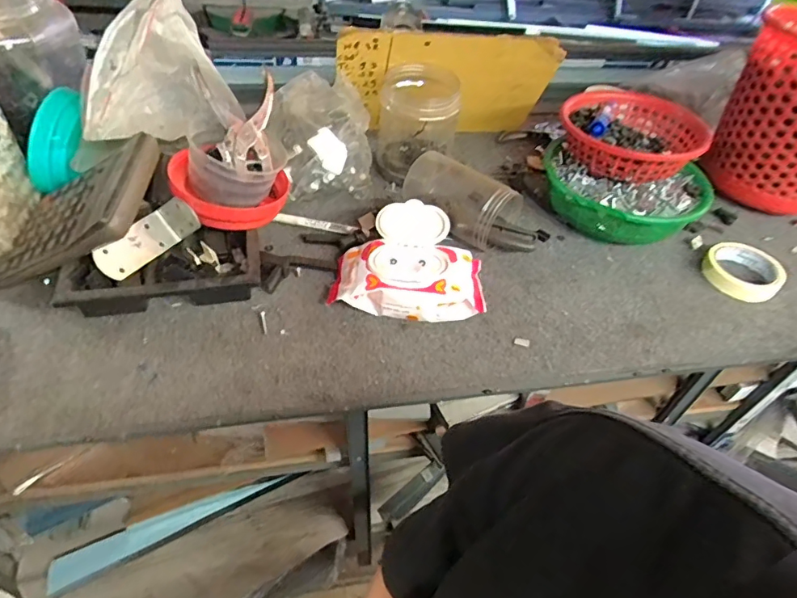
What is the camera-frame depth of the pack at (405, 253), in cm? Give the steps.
Edges: (326, 300), (485, 300)
Physical size across the view ≈ 19.7 cm
Apparent size = 485 - 326 = 159 px
Focal length ≈ 500 px
Depth = focal length · physical size / apparent size = 500 · 19.7 / 159 = 61.9 cm
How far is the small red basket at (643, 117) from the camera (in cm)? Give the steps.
Edges: (558, 116), (712, 142)
Physical size across the view ≈ 21.5 cm
Apparent size = √((712 - 558)² + (142 - 116)²) = 156 px
Depth = focal length · physical size / apparent size = 500 · 21.5 / 156 = 68.9 cm
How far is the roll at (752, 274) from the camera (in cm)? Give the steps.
Edges: (704, 254), (781, 289)
Physical size across the view ≈ 11.6 cm
Apparent size = √((781 - 704)² + (289 - 254)²) = 85 px
Depth = focal length · physical size / apparent size = 500 · 11.6 / 85 = 68.2 cm
